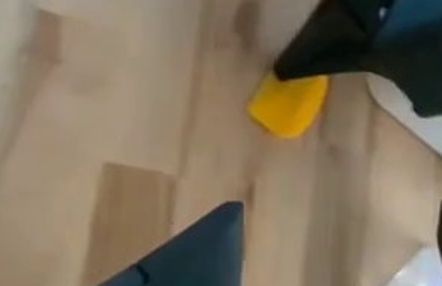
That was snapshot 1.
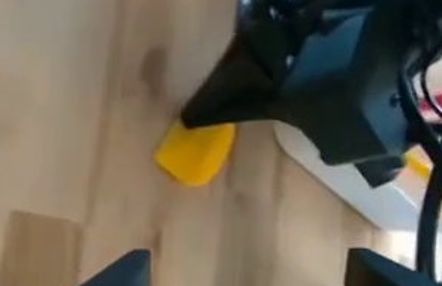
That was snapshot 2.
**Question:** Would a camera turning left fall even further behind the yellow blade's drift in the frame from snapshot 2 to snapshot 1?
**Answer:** yes

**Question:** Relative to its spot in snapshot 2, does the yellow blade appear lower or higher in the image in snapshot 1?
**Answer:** higher

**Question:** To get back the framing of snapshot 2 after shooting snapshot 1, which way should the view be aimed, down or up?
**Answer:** up

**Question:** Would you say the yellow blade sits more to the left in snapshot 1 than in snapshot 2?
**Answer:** no

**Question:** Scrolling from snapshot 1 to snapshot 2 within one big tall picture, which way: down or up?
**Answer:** up

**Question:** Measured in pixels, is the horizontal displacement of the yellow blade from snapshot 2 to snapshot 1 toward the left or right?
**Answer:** right

